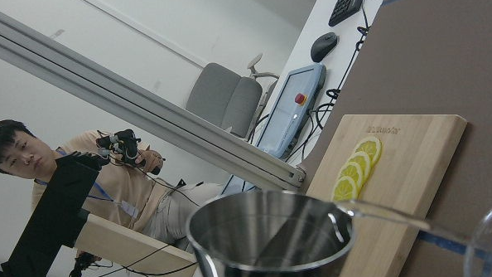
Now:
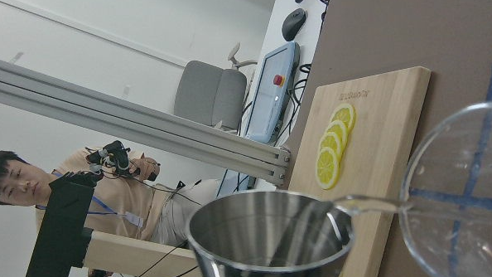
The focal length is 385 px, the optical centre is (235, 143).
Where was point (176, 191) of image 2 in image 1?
[176, 189]
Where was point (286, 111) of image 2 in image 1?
[302, 131]
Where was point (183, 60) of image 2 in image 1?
[203, 61]
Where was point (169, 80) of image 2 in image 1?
[186, 77]
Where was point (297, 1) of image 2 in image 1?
[330, 24]
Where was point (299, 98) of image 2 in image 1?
[321, 121]
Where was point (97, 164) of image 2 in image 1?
[105, 149]
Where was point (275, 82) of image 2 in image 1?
[296, 100]
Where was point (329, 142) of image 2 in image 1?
[350, 171]
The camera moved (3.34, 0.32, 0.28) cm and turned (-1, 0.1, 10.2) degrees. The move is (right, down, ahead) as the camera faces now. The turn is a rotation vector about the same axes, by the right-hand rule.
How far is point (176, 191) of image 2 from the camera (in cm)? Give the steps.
In image 1: (176, 189)
Lens distortion: small
Without the rotation = (176, 189) rotated by (1, -0.1, -10.2) degrees = (184, 192)
Shift in x = 184 − 176 = 8 px, too small to triangulate
Depth ≈ 166.3 cm
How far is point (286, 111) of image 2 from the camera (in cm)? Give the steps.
In image 1: (302, 131)
Lens distortion: small
Without the rotation = (302, 131) rotated by (1, -0.1, -10.2) degrees = (298, 113)
Shift in x = 298 − 286 = 12 px
Pixels from centre = 298 − 235 = 63 px
Depth = (focal length × move right − pixels from centre × move ahead) / shift = (385 × 3.34 − 63 × 0.28) / 12 = (1285.9 − 17.64) / 12 = 1268.26 / 12 = 105.7 cm
